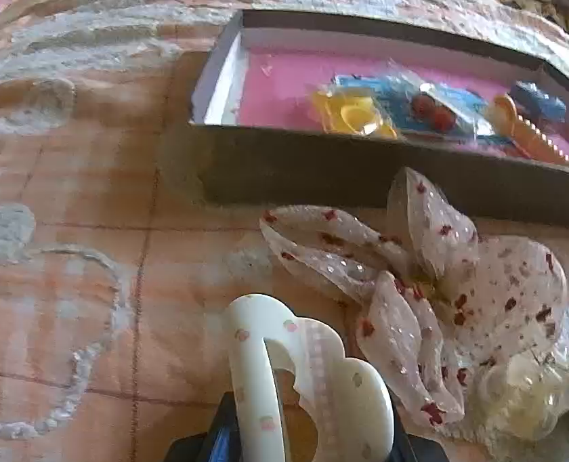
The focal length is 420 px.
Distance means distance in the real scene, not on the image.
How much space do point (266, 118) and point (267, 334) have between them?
17.2 centimetres

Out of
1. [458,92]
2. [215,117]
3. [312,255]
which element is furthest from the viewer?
[458,92]

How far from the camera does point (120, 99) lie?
24.9cm

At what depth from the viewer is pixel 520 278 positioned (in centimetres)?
11.9

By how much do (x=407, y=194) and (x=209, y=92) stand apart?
0.122 meters

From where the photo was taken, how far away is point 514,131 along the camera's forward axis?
0.251 m

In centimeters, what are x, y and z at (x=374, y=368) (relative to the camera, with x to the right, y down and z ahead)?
(2.2, 3.4, 9.7)

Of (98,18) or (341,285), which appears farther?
(98,18)

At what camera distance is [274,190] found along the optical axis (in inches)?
7.29

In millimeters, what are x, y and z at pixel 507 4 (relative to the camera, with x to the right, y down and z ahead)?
(872, -974, 1348)

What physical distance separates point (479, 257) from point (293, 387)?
0.260 ft

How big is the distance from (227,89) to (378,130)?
10.3 cm

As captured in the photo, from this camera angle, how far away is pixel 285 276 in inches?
6.33

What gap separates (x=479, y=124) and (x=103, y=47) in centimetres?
33.2

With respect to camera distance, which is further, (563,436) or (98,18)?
(98,18)

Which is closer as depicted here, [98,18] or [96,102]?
[96,102]

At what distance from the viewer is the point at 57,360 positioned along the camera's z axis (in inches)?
5.00

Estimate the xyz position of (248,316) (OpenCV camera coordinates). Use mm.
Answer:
(-10, 23, 110)

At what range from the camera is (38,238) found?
16.8 cm

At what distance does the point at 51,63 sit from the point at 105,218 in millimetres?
263

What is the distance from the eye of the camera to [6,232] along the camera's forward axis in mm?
171

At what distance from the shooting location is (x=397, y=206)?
0.160 meters

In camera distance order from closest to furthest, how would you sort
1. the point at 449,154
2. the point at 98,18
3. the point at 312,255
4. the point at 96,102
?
the point at 312,255
the point at 449,154
the point at 96,102
the point at 98,18
